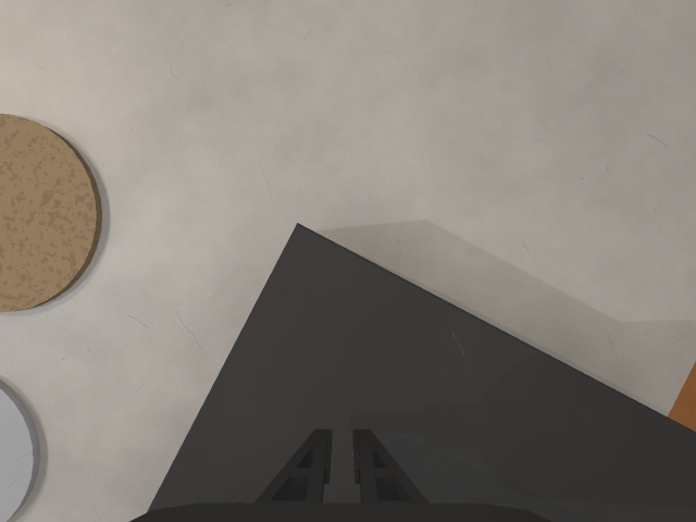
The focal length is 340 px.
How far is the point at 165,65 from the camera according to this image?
16.3cm

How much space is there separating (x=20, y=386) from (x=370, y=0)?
0.257 metres

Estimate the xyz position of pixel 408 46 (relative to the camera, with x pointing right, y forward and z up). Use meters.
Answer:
(0.029, 0.164, 0.105)

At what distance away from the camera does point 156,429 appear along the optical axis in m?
0.168

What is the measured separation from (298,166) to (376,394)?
0.110 metres

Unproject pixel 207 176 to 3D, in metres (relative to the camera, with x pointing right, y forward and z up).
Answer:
(-0.069, 0.165, 0.041)

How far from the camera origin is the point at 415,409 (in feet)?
0.396

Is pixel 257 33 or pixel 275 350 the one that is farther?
pixel 257 33

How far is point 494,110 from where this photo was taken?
0.540 ft

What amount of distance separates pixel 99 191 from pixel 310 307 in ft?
0.419

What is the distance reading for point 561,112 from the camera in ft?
0.540

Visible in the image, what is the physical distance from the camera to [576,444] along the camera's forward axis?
121mm

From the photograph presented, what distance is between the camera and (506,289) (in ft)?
0.547

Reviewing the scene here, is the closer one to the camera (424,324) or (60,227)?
(424,324)

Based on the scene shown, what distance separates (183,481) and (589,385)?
15.1 centimetres

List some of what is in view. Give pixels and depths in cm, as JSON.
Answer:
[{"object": "coaster", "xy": [42, 214], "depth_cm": 16.1}, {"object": "box", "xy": [422, 405], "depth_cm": 12.1}]

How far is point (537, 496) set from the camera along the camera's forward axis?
12.2 cm
